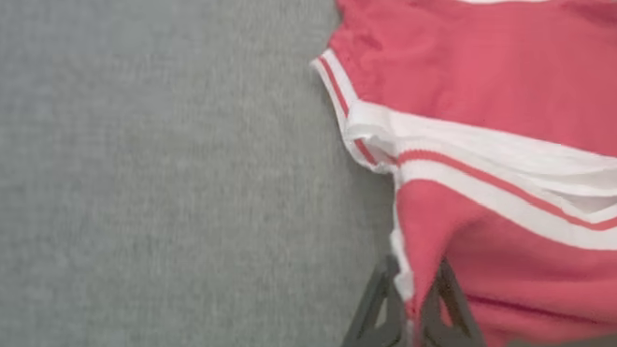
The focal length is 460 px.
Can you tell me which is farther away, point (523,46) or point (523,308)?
Comparing point (523,308) and point (523,46), the more distant object is point (523,46).
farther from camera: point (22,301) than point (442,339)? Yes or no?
Yes
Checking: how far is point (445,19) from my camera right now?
The camera is separated from point (445,19) by 24.5 cm.
